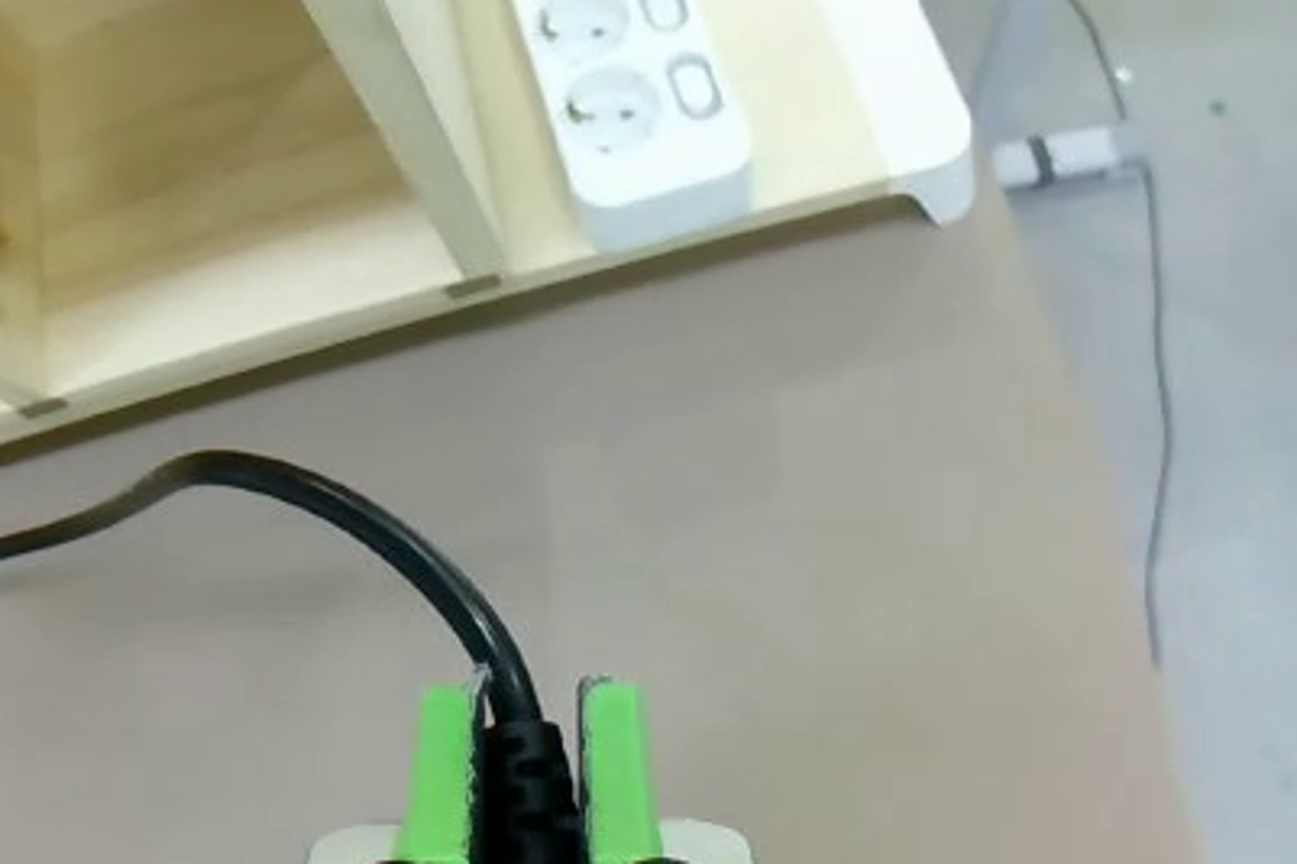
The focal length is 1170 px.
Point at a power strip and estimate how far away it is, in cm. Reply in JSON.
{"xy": [635, 24], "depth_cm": 43.5}
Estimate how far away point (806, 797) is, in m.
0.44
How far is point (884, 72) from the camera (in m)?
0.45
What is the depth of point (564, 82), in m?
0.44
